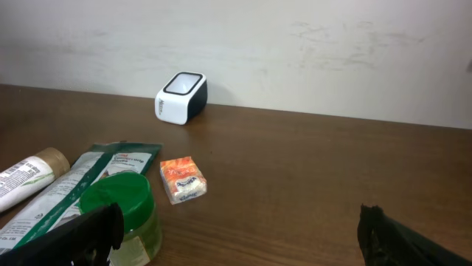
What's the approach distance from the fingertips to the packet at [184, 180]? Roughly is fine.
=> Approximately 8in
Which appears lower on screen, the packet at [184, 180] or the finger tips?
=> The finger tips
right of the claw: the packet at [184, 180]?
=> No
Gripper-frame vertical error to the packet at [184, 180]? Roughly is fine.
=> Down by 5in
